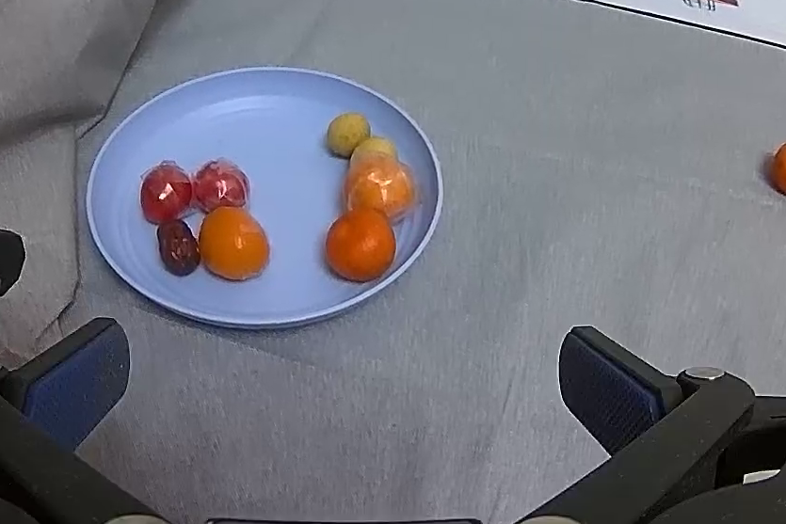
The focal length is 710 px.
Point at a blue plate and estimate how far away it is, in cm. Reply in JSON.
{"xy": [264, 122], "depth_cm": 45.3}
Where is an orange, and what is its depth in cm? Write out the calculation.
Location: (233, 241)
Opposite edges: (233, 207), (233, 280)
Size in the image = 280 − 207 = 73 px
Actual size ≈ 3.8 cm
Distance from the camera = focal length × actual size / size in the image = 710 × 3.8 / 73 = 37.0 cm
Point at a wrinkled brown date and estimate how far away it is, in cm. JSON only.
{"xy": [175, 241], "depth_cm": 36.4}
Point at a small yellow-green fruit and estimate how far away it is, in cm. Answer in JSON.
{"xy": [348, 131], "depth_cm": 42.7}
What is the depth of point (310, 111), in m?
0.457
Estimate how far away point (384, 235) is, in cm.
35.8
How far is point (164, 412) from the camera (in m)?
0.313
